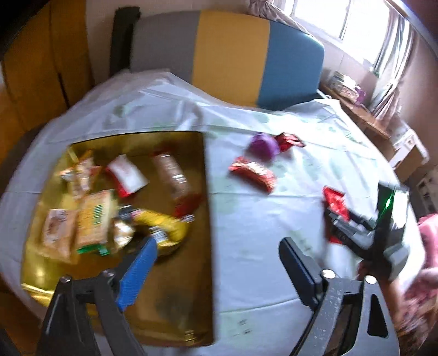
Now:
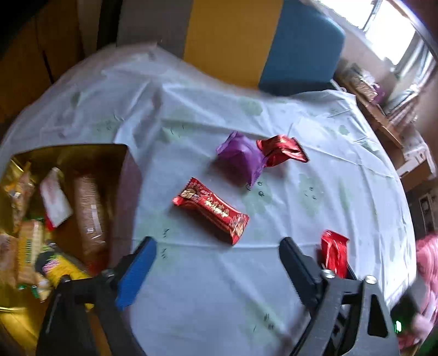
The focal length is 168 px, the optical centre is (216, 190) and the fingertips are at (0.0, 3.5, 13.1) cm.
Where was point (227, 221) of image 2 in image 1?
[264, 177]
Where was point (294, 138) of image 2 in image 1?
[294, 134]
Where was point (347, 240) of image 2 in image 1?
[343, 195]
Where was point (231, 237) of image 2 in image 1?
[267, 188]
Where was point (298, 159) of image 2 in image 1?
[298, 145]
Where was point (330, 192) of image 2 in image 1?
[325, 167]
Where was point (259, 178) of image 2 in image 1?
[276, 158]
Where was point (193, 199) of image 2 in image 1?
[242, 166]
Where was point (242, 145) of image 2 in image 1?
[264, 137]
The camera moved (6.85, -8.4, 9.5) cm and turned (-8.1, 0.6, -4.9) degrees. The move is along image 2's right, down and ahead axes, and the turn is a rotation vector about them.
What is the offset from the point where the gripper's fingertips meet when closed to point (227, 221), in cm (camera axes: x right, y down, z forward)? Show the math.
Same point in image 1: (264, 177)
Lens distortion: small
With the camera's turn undone = (264, 177) rotated by (8.1, -0.6, 4.9) degrees = (265, 157)
Shift in y = 157 - 221 = -64 px
Pixels from centre = 157 - 190 = -33 px
Depth = (focal length · move down - pixels from centre · move ahead) / shift = (168 · (-8.4) - (-33) · 9.5) / (-64) = (-1411.2 - (-313.5)) / (-64) = -1097.7 / (-64) = 17.2 cm
Right of the camera = (x - centre x) · depth / focal length = (227 - 216) · 17.2 / 168 = 1.1 cm
Down from the camera = (y - centre y) · depth / focal length = (221 - 190) · 17.2 / 168 = 3.2 cm
Offset = (right, down, depth) - fingertips = (1.1, 3.2, 17.2) - (0.0, 3.5, 13.1) = (1.1, -0.3, 4.1) cm
Between the fingers? no
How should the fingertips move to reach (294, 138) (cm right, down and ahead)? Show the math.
Same point in image 1: (294, 134)
Lens distortion: too large to triangulate
Depth ≈ 24.4 cm
Right of the camera ≈ 12.8 cm
Down from the camera ≈ -8.6 cm
Offset = (right, down, depth) - fingertips = (12.8, -8.6, 24.4) - (0.0, 3.5, 13.1) = (12.8, -12.1, 11.3) cm
Between the fingers? no
